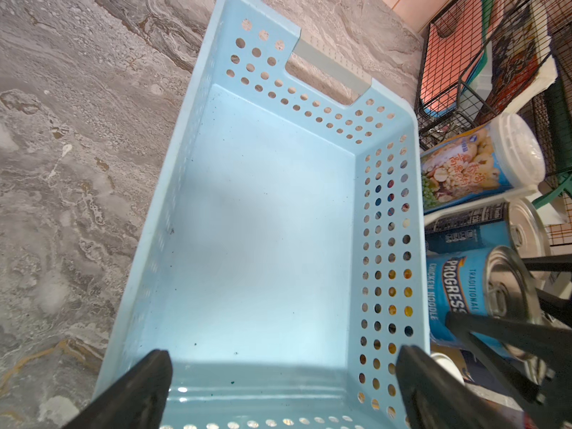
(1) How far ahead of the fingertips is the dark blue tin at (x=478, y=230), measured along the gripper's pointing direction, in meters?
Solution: 0.15 meters
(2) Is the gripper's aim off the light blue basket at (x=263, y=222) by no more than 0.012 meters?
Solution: nope
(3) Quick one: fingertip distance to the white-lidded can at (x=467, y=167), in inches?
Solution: 9 inches
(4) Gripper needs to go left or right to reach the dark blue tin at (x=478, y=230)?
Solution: right
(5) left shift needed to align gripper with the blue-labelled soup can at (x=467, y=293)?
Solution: nope
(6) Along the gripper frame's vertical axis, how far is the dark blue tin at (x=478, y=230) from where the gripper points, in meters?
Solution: down by 0.03 meters
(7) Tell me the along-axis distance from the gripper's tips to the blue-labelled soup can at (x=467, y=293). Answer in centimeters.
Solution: 8 centimeters
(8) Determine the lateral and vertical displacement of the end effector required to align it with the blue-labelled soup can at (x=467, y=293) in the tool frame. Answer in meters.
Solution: right by 0.14 meters / down by 0.05 meters
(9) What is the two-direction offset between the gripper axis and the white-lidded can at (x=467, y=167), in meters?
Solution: right by 0.16 meters / up by 0.03 meters
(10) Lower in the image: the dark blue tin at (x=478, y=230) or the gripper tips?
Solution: the gripper tips
